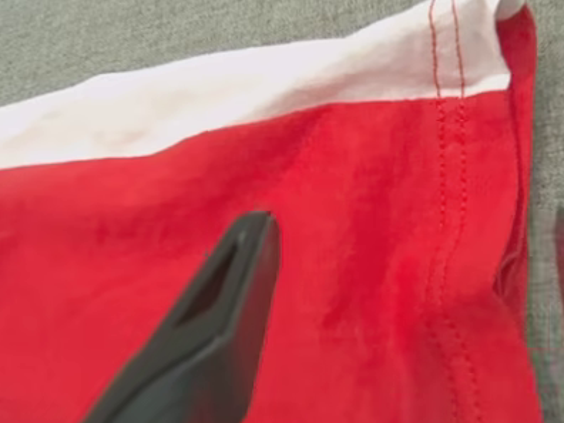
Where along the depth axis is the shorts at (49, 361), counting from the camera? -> 7.3 inches
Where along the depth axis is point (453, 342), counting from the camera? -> 5.5 inches
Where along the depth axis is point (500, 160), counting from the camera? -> 5.9 inches
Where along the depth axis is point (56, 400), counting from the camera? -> 7.0 inches
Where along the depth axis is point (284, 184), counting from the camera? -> 6.9 inches
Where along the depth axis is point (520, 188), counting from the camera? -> 5.7 inches
